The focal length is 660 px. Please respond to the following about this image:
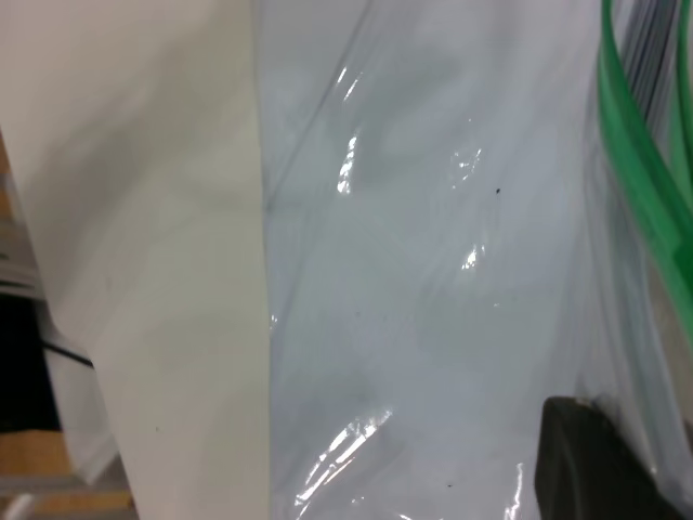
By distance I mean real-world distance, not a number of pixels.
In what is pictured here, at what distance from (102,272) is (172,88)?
12.0 centimetres

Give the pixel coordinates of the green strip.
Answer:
[638, 174]

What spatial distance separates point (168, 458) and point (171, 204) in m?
0.137

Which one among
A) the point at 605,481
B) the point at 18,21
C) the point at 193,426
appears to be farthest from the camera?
the point at 18,21

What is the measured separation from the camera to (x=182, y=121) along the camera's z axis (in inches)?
14.88

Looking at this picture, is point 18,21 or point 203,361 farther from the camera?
point 18,21

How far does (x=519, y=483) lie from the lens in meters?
0.185

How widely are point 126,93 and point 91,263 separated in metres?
0.111

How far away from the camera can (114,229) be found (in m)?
0.407

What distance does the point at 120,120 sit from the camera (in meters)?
0.424

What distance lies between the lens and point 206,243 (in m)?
0.343

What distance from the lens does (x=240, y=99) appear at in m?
0.344

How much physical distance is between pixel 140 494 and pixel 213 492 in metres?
0.059

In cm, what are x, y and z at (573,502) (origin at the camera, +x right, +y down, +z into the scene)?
(3.1, 3.2, 9.0)

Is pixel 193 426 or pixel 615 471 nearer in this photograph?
pixel 615 471

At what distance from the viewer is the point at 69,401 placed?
45.84 inches

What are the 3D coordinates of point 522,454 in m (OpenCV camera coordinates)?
(0.051, 0.053, 0.185)

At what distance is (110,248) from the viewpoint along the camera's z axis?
15.93 inches
